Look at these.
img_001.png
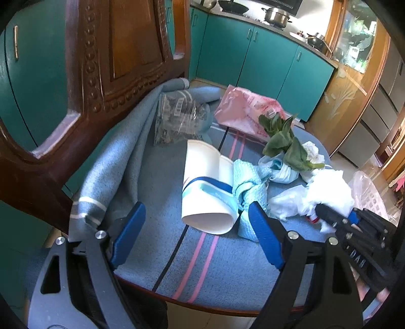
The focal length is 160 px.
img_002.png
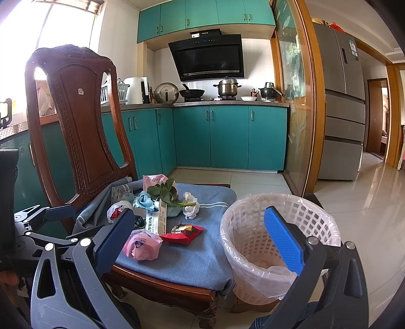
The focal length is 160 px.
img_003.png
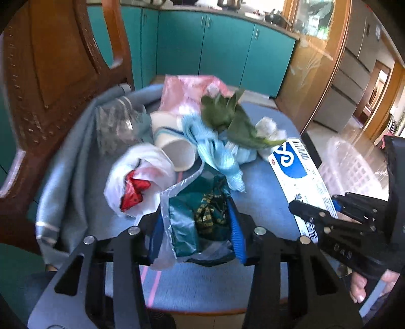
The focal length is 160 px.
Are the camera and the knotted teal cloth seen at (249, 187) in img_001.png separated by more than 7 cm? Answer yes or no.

yes

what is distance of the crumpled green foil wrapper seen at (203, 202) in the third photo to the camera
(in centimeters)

From the lens, the crumpled green foil wrapper seen at (203, 202) in the third photo is about 10.4 cm away.

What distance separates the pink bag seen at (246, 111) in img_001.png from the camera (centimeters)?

The pink bag seen at (246, 111) in img_001.png is at a depth of 23.1 cm.

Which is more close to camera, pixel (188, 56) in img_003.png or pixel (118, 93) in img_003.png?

Out of pixel (188, 56) in img_003.png and pixel (118, 93) in img_003.png, closest to the camera is pixel (118, 93) in img_003.png.

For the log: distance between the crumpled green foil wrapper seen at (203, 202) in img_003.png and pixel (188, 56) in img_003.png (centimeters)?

The segment joining the crumpled green foil wrapper seen at (203, 202) in img_003.png and pixel (188, 56) in img_003.png has a length of 149.0 cm.

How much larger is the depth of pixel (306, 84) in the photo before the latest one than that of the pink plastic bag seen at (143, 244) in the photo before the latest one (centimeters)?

Measured from the camera, pixel (306, 84) in the photo before the latest one sits behind the pink plastic bag seen at (143, 244) in the photo before the latest one by 61.4 cm.

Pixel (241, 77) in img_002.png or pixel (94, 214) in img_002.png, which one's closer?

Checking pixel (94, 214) in img_002.png against pixel (241, 77) in img_002.png, the one with less depth is pixel (94, 214) in img_002.png.

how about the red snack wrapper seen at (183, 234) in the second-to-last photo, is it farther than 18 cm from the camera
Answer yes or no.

yes

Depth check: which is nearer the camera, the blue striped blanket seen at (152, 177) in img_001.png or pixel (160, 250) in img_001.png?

Out of the blue striped blanket seen at (152, 177) in img_001.png and pixel (160, 250) in img_001.png, closest to the camera is pixel (160, 250) in img_001.png.

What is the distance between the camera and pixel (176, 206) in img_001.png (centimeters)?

The camera's distance to pixel (176, 206) in img_001.png comes out to 17.0 cm.

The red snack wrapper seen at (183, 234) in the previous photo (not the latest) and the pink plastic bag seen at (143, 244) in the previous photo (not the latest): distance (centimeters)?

distance from the red snack wrapper seen at (183, 234) in the previous photo (not the latest) to the pink plastic bag seen at (143, 244) in the previous photo (not the latest) is roughly 8.7 cm

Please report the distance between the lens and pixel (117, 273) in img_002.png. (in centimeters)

Seen from the camera, pixel (117, 273) in img_002.png lies at a depth of 24.2 cm.

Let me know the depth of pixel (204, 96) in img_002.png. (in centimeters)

The distance from the camera to pixel (204, 96) in img_002.png is 197.7 cm.

